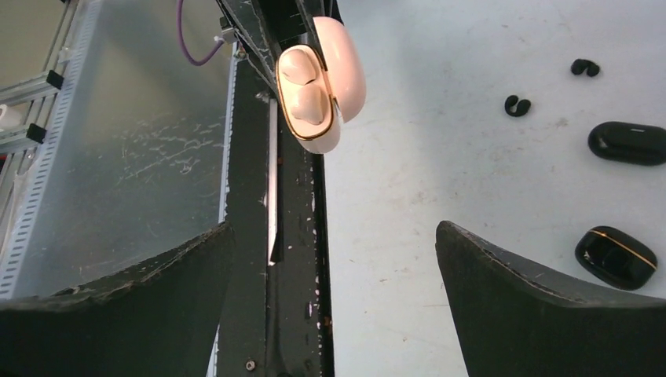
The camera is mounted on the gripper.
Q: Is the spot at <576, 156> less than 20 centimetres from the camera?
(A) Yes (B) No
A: B
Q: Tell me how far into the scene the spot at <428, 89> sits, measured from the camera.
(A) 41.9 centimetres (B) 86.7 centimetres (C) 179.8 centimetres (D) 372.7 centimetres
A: A
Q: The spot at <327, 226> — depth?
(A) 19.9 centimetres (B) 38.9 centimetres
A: B
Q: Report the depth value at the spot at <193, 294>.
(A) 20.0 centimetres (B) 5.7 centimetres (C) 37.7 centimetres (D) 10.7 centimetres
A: D
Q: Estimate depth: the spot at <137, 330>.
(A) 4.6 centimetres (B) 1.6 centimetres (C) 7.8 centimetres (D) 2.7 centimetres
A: C
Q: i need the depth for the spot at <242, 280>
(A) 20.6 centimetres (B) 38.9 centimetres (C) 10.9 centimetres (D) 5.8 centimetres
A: B
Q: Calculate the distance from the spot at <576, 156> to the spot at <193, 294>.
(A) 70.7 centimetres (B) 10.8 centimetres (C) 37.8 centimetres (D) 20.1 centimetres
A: C
